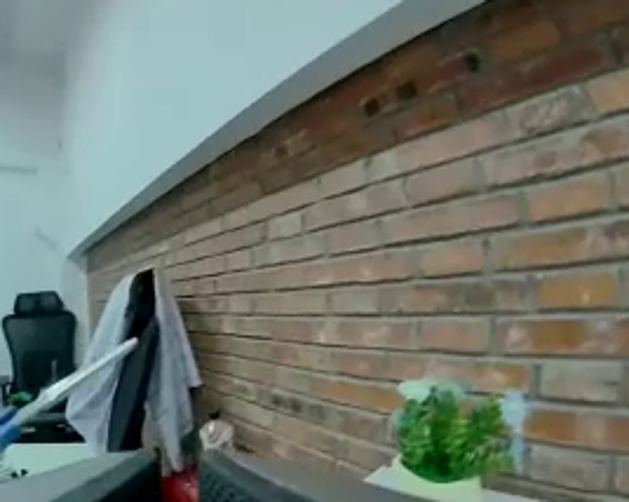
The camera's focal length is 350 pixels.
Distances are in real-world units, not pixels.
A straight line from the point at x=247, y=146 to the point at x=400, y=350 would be 64.4 cm long.
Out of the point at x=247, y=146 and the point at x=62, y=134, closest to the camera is the point at x=247, y=146.
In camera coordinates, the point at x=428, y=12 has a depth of 51.9 cm.
